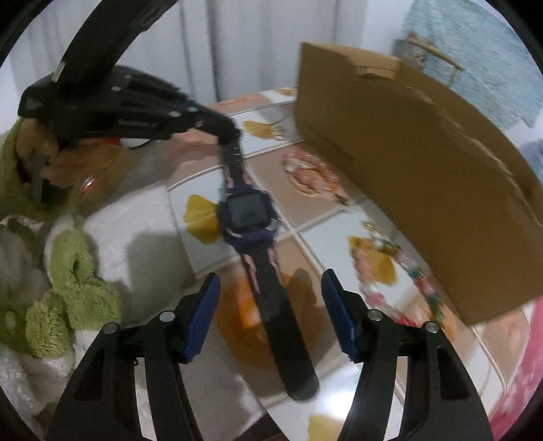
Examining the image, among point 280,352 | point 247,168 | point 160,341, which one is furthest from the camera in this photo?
point 247,168

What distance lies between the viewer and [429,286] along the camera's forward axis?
147mm

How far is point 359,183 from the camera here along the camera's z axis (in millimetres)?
210

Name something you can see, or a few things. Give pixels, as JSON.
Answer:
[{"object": "green fluffy sleeve", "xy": [75, 288]}]

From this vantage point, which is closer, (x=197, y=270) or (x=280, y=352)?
(x=280, y=352)

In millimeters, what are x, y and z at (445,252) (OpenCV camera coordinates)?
(161, 26, 139)

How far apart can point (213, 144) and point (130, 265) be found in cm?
17.2

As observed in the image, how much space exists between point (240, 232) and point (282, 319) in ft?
0.25

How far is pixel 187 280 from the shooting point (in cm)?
15.5

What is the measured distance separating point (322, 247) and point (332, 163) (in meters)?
0.12

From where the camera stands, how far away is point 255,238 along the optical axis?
0.17 m

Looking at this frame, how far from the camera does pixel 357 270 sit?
15.8 cm

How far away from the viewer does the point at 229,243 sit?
0.17 metres

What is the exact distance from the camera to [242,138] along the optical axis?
0.25 metres

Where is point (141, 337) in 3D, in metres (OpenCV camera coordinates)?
(-0.051, 0.045, 0.062)

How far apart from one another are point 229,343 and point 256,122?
272 millimetres

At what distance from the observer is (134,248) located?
0.17 metres
